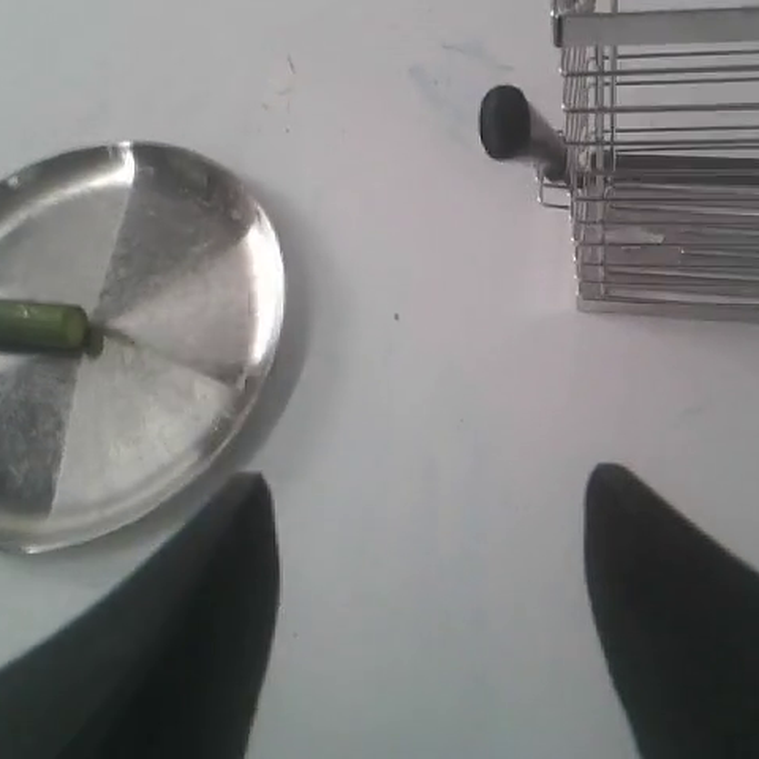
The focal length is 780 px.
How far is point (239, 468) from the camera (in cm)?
42.9
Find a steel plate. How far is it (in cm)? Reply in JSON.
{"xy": [209, 302], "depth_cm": 47.4}
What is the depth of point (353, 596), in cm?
39.1
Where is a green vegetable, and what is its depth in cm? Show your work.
Position in the image: (18, 324)
Endpoints: (13, 351), (16, 300)
Apparent size = sqrt((16 - 13)^2 + (351 - 300)^2) = 51 px
Real size ≈ 3.1 cm
Distance from the camera = focal length * real size / apparent size = 780 * 3.1 / 51 = 47.4 cm
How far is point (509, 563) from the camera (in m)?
0.386
